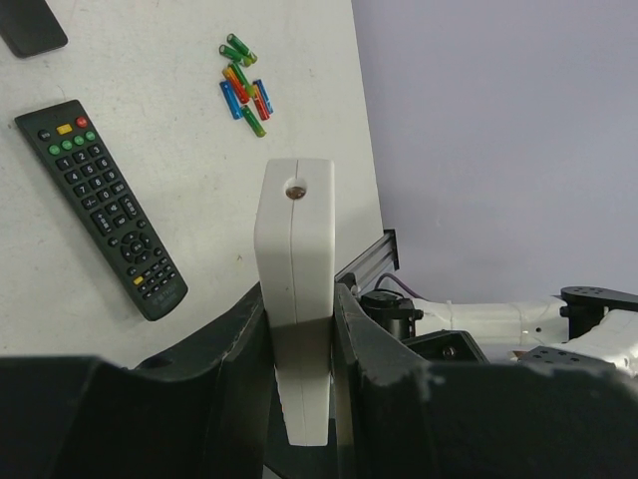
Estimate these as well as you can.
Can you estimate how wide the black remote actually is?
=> 0.046 meters
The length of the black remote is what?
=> 0.183 meters
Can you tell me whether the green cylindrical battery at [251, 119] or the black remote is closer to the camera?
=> the black remote
